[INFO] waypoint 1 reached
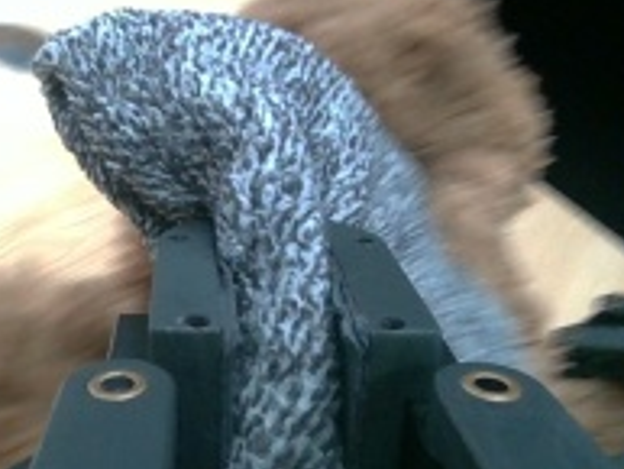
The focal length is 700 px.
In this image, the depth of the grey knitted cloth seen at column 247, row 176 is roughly 10.0 cm.
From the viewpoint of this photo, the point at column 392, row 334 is 8.3 cm away.
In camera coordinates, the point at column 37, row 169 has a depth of 33.1 cm.
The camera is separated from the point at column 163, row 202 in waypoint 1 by 11.3 cm.
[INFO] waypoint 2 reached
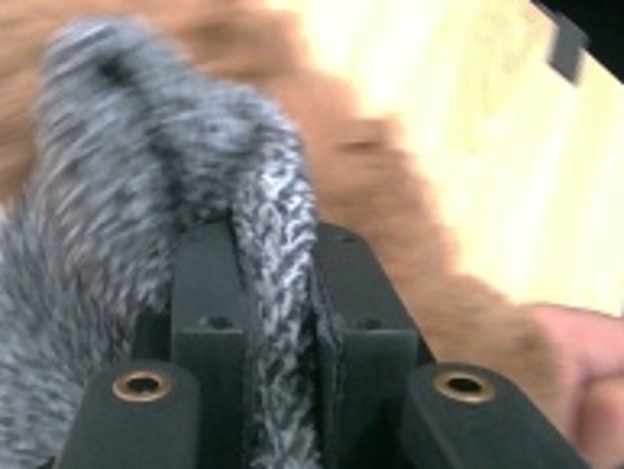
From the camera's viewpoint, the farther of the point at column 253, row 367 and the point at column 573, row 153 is the point at column 573, row 153.
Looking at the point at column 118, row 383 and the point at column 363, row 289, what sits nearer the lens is the point at column 118, row 383.
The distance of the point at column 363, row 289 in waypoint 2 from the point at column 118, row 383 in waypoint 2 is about 3.6 cm.
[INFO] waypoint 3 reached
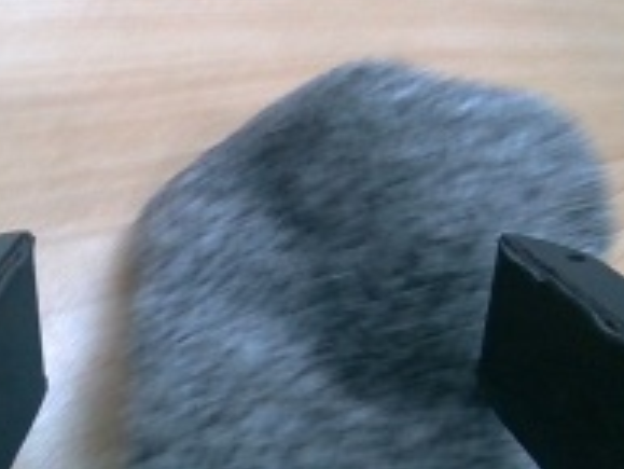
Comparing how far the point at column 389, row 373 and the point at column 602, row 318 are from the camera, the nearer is the point at column 602, row 318.
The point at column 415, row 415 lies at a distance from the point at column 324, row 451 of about 2.3 cm.
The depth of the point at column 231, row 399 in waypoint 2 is 8.2 cm.
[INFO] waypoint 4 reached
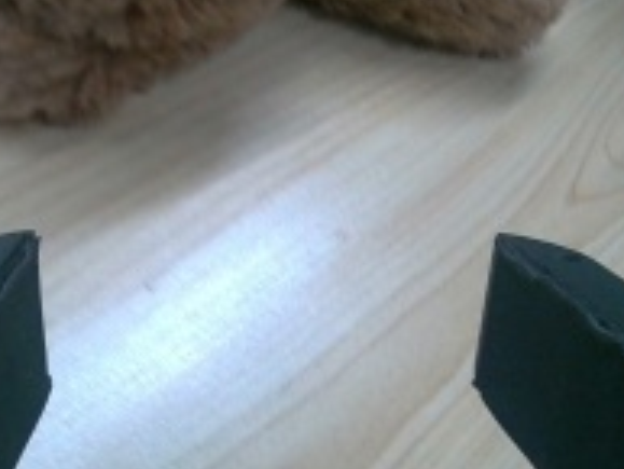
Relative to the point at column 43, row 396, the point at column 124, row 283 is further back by 6.2 cm.
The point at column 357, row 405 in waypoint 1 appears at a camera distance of 8.5 cm.
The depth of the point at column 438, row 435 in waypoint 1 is 7.5 cm.
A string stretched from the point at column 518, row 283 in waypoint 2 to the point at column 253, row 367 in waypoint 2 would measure 25.7 cm.
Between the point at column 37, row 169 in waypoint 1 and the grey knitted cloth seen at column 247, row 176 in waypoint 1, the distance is 26.4 cm.
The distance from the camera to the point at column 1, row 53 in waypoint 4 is 17.3 cm.
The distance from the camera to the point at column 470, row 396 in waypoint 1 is 7.6 cm.
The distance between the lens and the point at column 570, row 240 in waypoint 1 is 50.6 cm.
